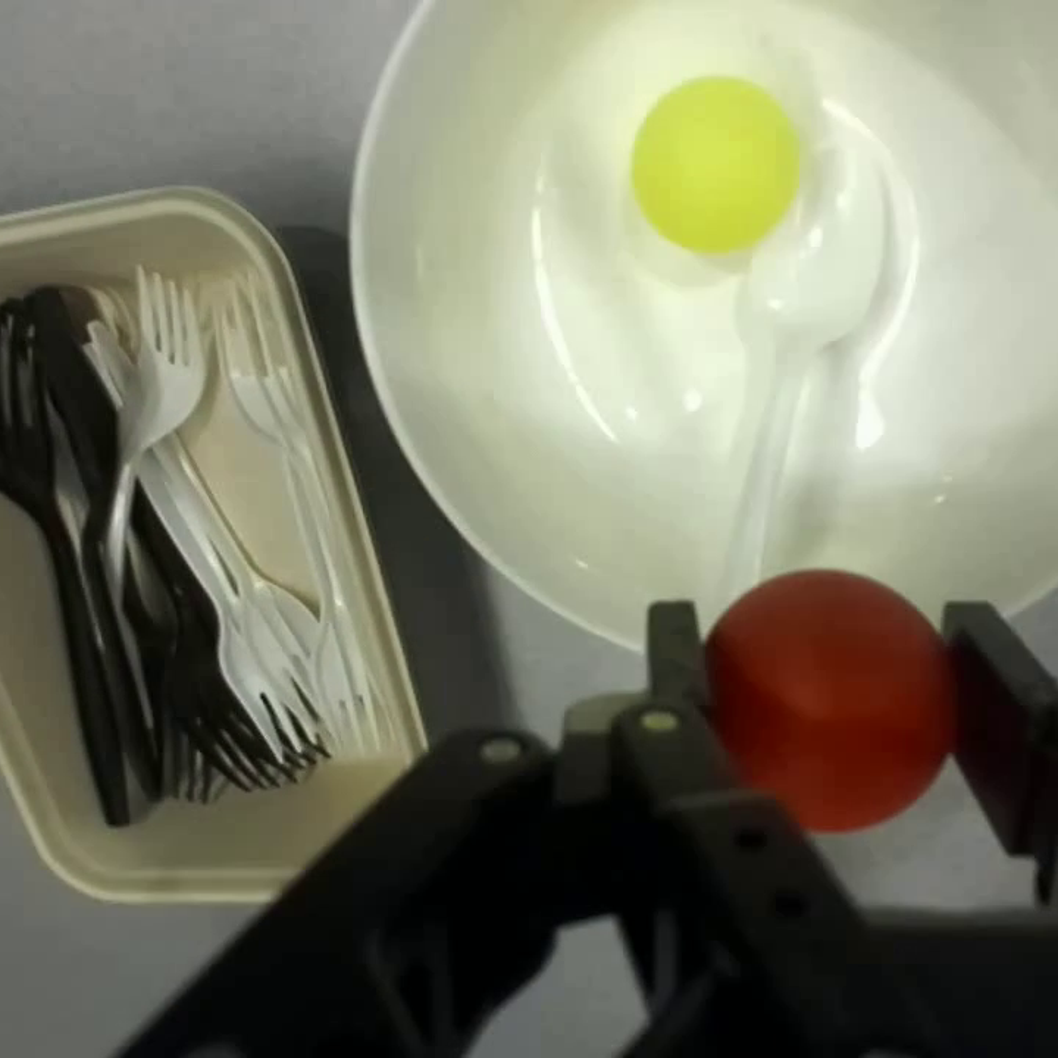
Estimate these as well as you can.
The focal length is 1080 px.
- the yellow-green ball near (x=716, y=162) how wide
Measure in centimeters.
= 4.0
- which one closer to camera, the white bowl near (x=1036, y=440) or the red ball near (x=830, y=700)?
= red ball
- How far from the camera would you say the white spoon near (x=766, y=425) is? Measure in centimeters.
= 27.0
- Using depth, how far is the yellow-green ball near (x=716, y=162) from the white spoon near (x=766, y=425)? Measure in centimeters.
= 6.4
